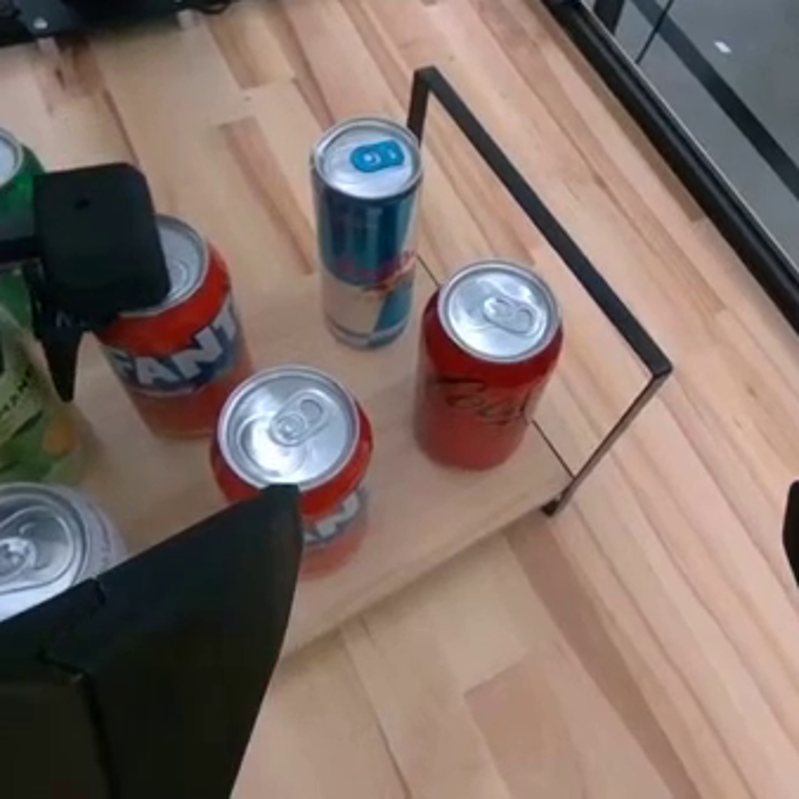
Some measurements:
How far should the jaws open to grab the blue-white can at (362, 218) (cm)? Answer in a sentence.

The width across the blue-white can at (362, 218) works out to 4.8 cm.

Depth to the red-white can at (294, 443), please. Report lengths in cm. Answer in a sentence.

From the viewpoint of this photo, the red-white can at (294, 443) is 30.1 cm away.

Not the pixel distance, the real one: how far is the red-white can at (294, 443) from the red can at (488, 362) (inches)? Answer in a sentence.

The distance separating the red-white can at (294, 443) and the red can at (488, 362) is roughly 3.5 in.

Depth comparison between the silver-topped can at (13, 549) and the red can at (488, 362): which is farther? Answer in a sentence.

Of the pair the silver-topped can at (13, 549) and the red can at (488, 362), the one farther out is the red can.

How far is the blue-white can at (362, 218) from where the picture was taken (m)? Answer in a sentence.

The z-distance from the camera to the blue-white can at (362, 218) is 0.363 m.

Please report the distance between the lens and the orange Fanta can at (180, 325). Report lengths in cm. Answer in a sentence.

The orange Fanta can at (180, 325) lies at roughly 32.9 cm from the camera.

